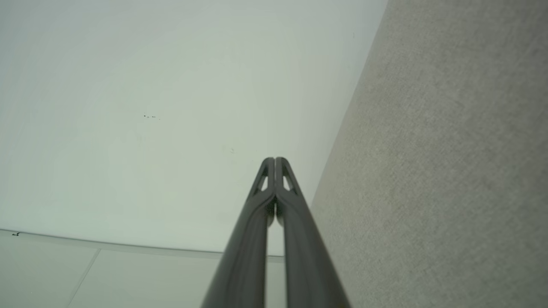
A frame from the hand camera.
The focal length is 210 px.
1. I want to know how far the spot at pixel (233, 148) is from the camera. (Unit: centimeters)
67.3 centimeters
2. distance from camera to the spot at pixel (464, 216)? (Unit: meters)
0.141 meters
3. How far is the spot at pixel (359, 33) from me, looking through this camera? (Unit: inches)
19.3 inches
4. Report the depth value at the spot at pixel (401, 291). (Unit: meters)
0.187 meters
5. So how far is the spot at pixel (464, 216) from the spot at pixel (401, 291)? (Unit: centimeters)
9.7 centimeters
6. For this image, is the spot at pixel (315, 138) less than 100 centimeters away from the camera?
yep
